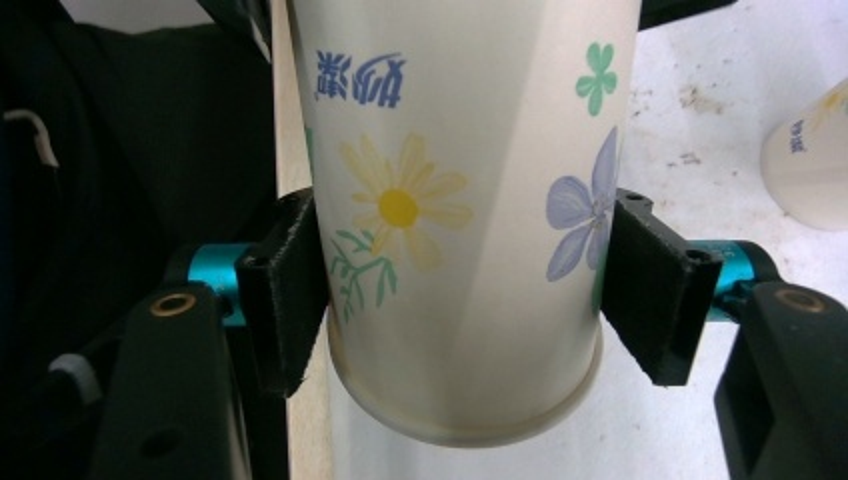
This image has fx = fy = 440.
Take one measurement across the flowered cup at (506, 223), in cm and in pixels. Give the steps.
Actual span ≈ 5.4 cm
Opposite edges: (321, 223), (609, 223)
Span in the image = 609 - 321 = 288 px
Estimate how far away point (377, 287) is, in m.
0.080
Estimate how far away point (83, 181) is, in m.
0.258
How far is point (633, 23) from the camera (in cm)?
7.0
